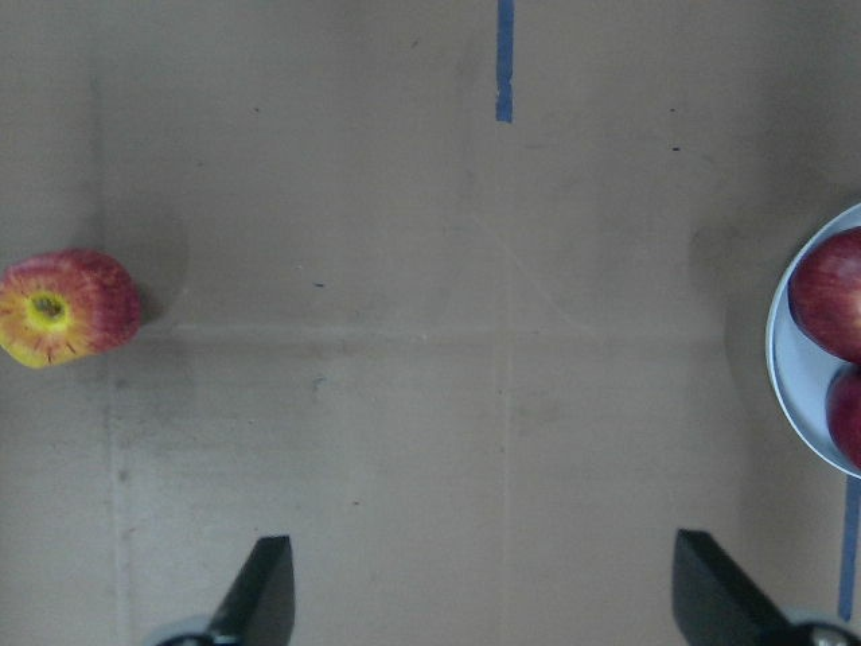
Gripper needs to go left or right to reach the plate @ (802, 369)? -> right
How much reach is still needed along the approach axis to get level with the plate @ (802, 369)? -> 240 millimetres
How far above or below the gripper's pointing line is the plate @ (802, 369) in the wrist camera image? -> 5 millimetres up
